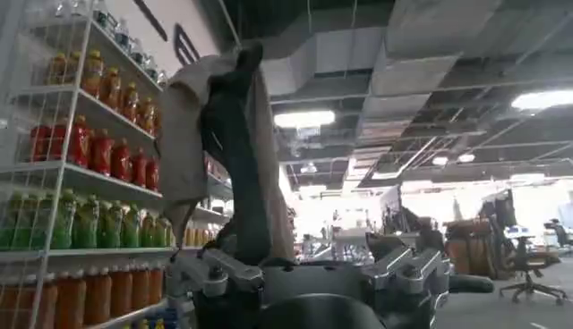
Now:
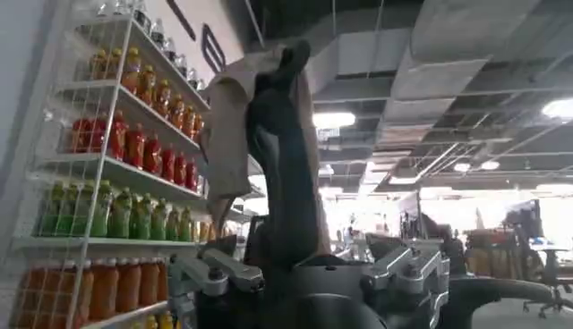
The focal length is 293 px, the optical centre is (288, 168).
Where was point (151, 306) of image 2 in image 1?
[124, 316]
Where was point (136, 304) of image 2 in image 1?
[107, 315]
